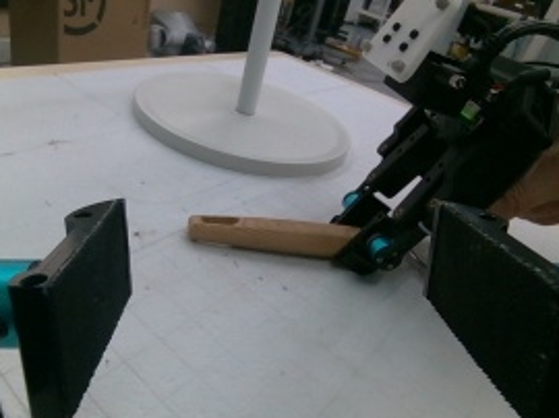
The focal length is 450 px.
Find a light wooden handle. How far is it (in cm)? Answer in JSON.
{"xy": [268, 234], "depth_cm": 26.9}
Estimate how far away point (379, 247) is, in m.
0.253
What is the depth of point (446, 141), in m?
0.243
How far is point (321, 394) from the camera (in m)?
0.197
